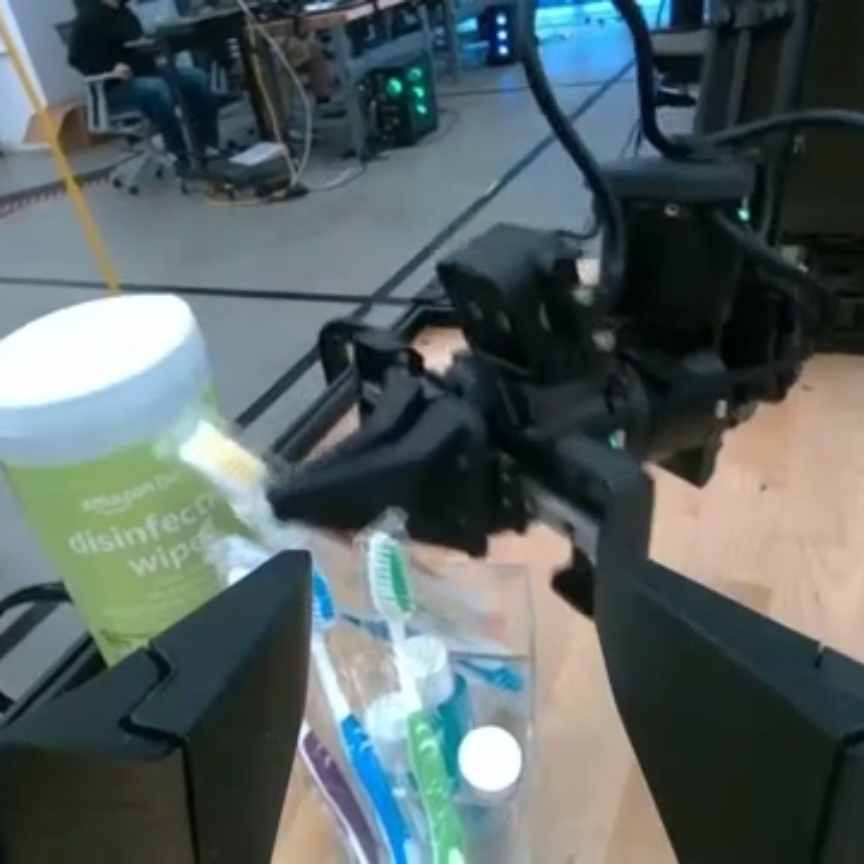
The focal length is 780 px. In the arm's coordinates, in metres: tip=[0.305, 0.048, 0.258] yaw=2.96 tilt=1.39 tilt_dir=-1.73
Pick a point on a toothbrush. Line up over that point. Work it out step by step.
Toothbrush: at (385, 550)
Spot straight below the gripper: below the picture
Error right in the picture ≈ -0.022 m
Error up in the picture ≈ 0.130 m
Picture right, in the arm's axes = (cos(yaw), sin(yaw)) = (cos(2.96), sin(2.96)) = (-0.984, 0.181)
Picture up, in the arm's axes = (-sin(yaw), cos(yaw)) = (-0.181, -0.984)
Move = error right × picture right + error up × picture up = -0.022 × (-0.984, 0.181) + 0.130 × (-0.181, -0.984) = (-0.002, -0.132) m
Goal = tip + move = (0.305, 0.048) + (-0.002, -0.132) = (0.303, -0.084) m
Distance to move = √((-0.002)² + (-0.132)²) = 0.132 m
Lined up to begin with (within 0.02 m)? 0.132 ≥ 0.02, so no
